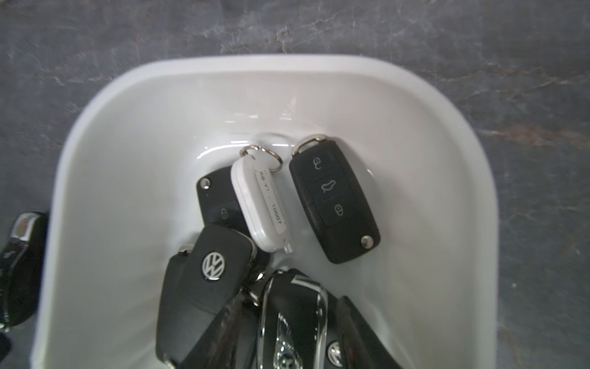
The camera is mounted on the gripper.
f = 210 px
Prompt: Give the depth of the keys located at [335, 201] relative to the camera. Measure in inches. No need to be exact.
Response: About 5 inches

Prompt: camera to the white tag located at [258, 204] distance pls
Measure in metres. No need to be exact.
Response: About 0.11 metres

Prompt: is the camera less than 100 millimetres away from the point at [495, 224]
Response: Yes

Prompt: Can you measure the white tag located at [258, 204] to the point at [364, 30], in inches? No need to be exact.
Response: About 5 inches

